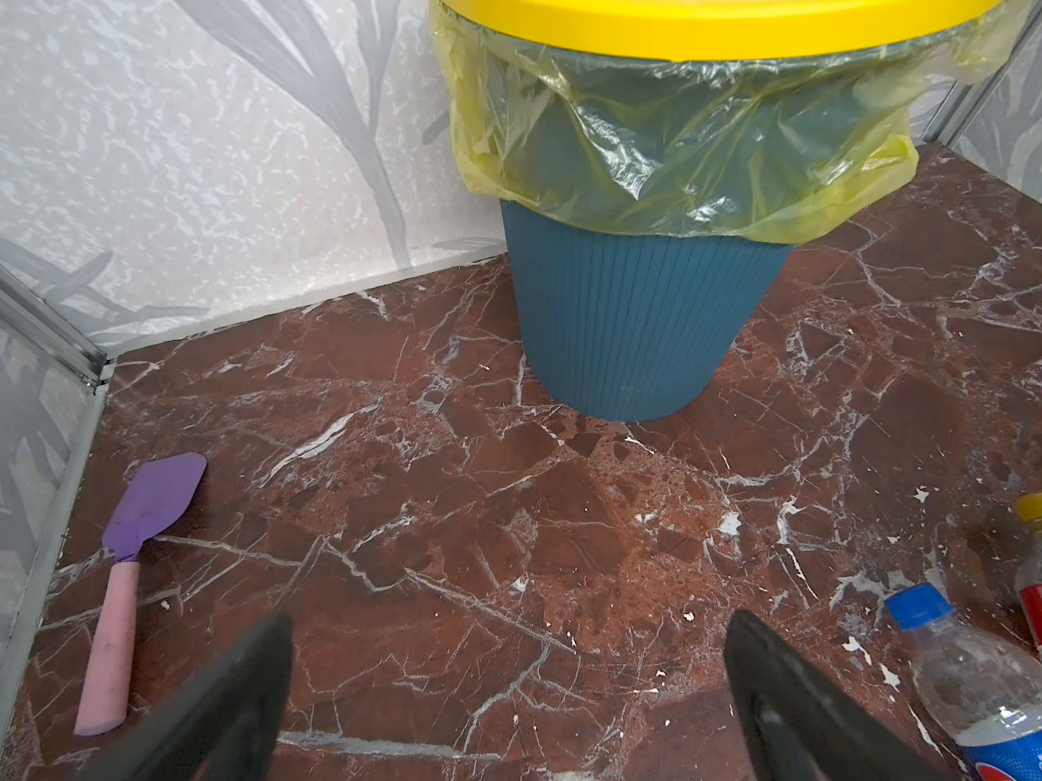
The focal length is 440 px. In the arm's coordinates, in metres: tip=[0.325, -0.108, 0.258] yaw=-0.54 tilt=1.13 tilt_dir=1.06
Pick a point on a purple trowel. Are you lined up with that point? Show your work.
Purple trowel: at (155, 500)
Spot straight below the gripper: (532, 717)
Gap right in the picture ≈ -0.315 m
Gap up in the picture ≈ 0.148 m
Picture right, in the arm's axes = (cos(yaw), sin(yaw)) = (cos(-0.54), sin(-0.54)) = (0.858, -0.514)
Picture up, in the arm's axes = (-sin(yaw), cos(yaw)) = (0.514, 0.858)
Move = gap right * picture right + gap up * picture up = -0.315 * (0.858, -0.514) + 0.148 * (0.514, 0.858) = (-0.194, 0.289) m
Goal = tip + move = (0.325, -0.108) + (-0.194, 0.289) = (0.131, 0.181) m
Distance to move = sqrt((-0.194)^2 + 0.289^2) = 0.348 m
Lined up (within 0.02 m)? 0.348 >= 0.02, so no
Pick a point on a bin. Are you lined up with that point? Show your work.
Bin: at (676, 137)
Spot straight below the gripper: (532, 717)
Gap right in the picture ≈ 0.073 m
Gap up in the picture ≈ 0.164 m
Picture right, in the arm's axes = (cos(yaw), sin(yaw)) = (cos(-0.54), sin(-0.54)) = (0.858, -0.514)
Picture up, in the arm's axes = (-sin(yaw), cos(yaw)) = (0.514, 0.858)
Move = gap right * picture right + gap up * picture up = 0.073 * (0.858, -0.514) + 0.164 * (0.514, 0.858) = (0.147, 0.103) m
Goal = tip + move = (0.325, -0.108) + (0.147, 0.103) = (0.472, -0.005) m
Distance to move = sqrt(0.147^2 + 0.103^2) = 0.179 m
Lined up (within 0.02 m)? 0.179 >= 0.02, so no
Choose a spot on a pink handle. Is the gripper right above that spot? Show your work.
Pink handle: at (103, 698)
Spot straight below the gripper: (532, 717)
Gap right in the picture ≈ -0.287 m
Gap up in the picture ≈ 0.014 m
Picture right, in the arm's axes = (cos(yaw), sin(yaw)) = (cos(-0.54), sin(-0.54)) = (0.858, -0.514)
Picture up, in the arm's axes = (-sin(yaw), cos(yaw)) = (0.514, 0.858)
Move = gap right * picture right + gap up * picture up = -0.287 * (0.858, -0.514) + 0.014 * (0.514, 0.858) = (-0.239, 0.160) m
Goal = tip + move = (0.325, -0.108) + (-0.239, 0.160) = (0.086, 0.052) m
Distance to move = sqrt((-0.239)^2 + 0.160^2) = 0.288 m
Lined up (within 0.02 m)? 0.288 >= 0.02, so no
